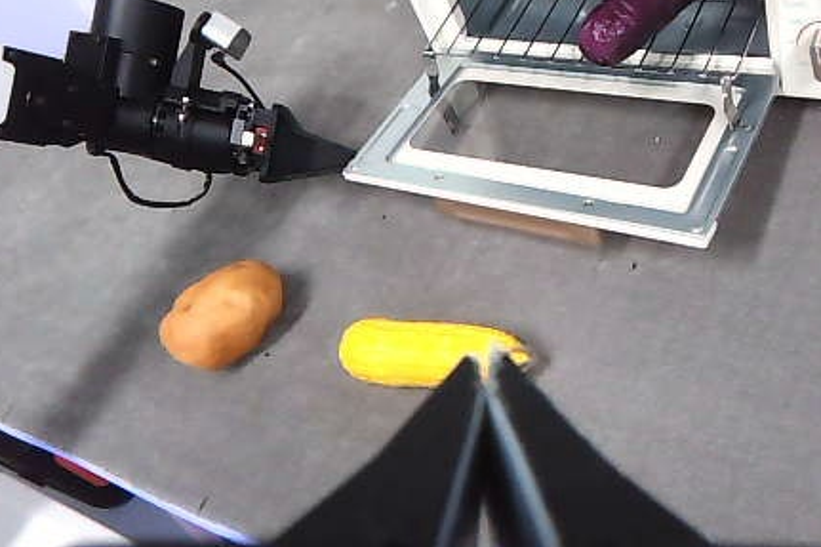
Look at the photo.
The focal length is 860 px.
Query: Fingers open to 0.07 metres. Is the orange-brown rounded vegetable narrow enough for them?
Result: no
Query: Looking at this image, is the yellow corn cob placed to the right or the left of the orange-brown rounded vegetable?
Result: right
